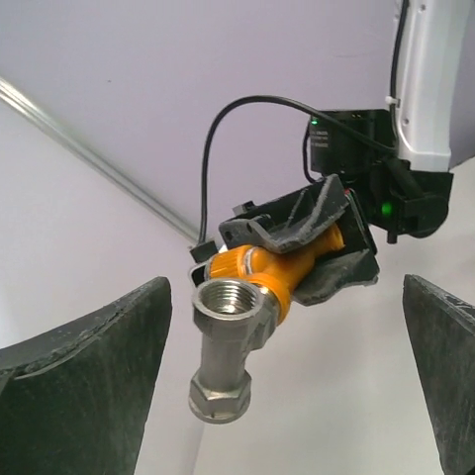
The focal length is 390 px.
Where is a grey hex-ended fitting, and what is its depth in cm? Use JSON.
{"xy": [236, 314], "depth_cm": 13.6}
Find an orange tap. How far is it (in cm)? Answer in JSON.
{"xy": [277, 272], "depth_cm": 20.3}
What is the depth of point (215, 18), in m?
0.680
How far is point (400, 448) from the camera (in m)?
0.511
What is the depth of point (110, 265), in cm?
82.5
